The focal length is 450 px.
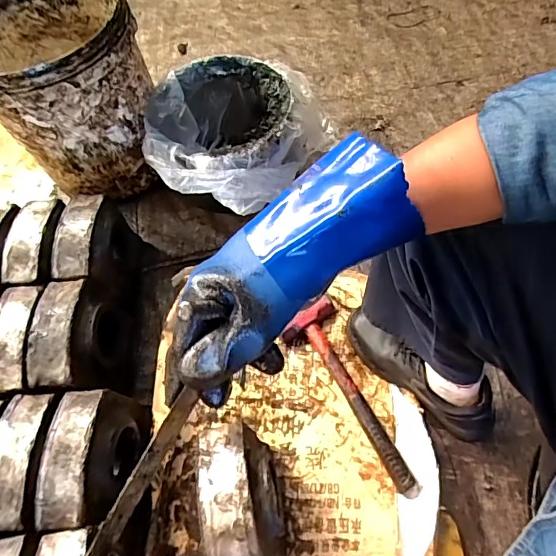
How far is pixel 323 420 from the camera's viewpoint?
0.753 meters

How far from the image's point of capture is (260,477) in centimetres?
59.4

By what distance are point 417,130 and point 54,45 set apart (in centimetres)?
76.8

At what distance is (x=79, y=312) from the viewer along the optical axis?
70.6 centimetres

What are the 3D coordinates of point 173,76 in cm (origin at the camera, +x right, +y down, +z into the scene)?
(-20.5, -39.6, 86.3)

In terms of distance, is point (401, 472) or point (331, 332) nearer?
point (401, 472)

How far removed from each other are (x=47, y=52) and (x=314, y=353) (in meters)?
0.786

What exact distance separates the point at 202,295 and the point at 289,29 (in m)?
1.001

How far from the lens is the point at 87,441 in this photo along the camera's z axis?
2.020 ft

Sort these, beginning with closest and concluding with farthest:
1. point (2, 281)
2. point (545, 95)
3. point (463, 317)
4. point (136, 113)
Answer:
point (545, 95) < point (463, 317) < point (2, 281) < point (136, 113)

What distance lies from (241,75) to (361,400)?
2.158ft

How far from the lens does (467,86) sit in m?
0.941

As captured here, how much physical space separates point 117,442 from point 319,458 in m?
0.291

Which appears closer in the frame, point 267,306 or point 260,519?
point 267,306

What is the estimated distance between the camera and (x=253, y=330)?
314mm

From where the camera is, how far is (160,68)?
1.096m

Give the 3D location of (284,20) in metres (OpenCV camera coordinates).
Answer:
(0.016, -0.665, 1.100)

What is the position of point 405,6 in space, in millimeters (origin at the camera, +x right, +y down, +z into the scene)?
(314, -669, 1024)

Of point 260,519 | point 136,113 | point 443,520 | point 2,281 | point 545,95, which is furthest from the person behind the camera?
point 136,113

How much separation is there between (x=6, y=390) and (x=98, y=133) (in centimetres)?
42.4

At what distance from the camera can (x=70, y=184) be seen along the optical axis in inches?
35.15

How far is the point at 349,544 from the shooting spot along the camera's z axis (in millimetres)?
669

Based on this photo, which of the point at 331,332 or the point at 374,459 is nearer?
the point at 374,459
